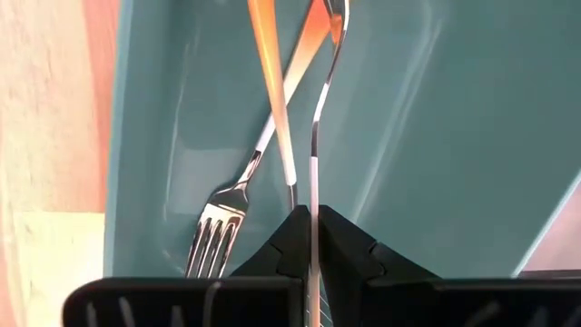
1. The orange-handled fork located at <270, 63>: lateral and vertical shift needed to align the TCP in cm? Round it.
left: 2, up: 5
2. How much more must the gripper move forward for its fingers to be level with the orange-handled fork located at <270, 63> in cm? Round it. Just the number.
2
